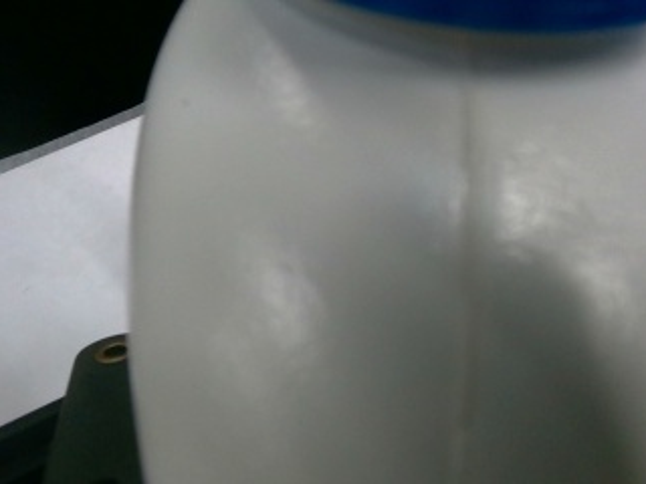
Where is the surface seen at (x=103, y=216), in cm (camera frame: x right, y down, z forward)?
(-20.5, -2.4, 41.1)

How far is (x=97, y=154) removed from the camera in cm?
46.8

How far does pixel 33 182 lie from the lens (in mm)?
433

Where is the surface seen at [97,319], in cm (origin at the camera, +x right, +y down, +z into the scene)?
(-17.4, 6.0, 33.9)

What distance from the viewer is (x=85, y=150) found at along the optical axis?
0.471 meters

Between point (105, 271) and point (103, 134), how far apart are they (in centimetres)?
20.1

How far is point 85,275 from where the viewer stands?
0.365 meters

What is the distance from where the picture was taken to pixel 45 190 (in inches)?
16.81

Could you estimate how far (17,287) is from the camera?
353mm

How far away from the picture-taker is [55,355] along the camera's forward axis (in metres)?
0.317

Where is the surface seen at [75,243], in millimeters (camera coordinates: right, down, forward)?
(-219, 1, 387)

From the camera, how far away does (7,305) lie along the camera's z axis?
0.341m

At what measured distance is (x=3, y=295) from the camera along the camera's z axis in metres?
0.347
